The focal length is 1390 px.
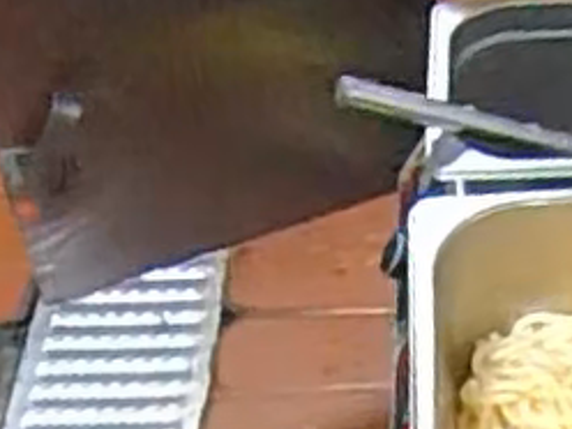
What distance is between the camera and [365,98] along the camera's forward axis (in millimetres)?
770

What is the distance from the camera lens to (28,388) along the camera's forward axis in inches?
86.12

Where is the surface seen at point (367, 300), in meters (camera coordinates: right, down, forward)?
(0.127, 0.134, 2.143)

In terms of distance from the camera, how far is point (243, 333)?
2193 mm

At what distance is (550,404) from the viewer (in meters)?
0.73

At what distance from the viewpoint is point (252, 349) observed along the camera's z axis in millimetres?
2179

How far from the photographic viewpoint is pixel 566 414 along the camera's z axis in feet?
2.40

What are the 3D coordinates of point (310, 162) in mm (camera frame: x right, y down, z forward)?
(35, -73, 1971)

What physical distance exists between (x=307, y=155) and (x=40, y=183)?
48.0 cm

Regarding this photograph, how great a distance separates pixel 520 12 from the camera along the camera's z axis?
0.88 m

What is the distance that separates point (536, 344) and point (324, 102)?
1.23 meters

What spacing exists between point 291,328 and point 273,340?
0.03 meters

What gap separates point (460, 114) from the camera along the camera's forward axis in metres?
0.78

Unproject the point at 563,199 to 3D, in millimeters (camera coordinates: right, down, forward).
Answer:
(152, -8, 746)

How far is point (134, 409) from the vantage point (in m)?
2.15

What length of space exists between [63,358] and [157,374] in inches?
6.03
